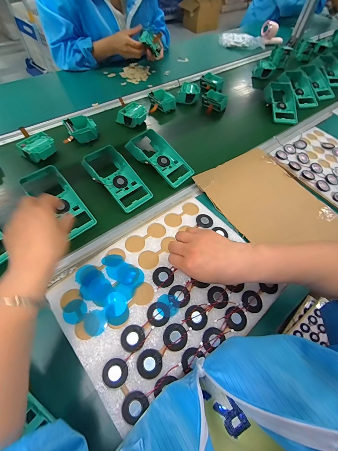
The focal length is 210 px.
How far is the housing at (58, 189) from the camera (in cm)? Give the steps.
Endpoints: (34, 171), (81, 233)
True size ≈ 17.2 cm
Size in the image = sqrt((81 - 34)^2 + (233 - 171)^2) = 78 px
Depth = focal length * true size / size in the image = 210 * 17.2 / 78 = 46.3 cm
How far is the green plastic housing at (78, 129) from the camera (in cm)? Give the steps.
Endpoints: (66, 129), (98, 129)
True size ≈ 8.9 cm
Size in the image = 98 - 66 = 32 px
Depth = focal length * true size / size in the image = 210 * 8.9 / 32 = 58.4 cm
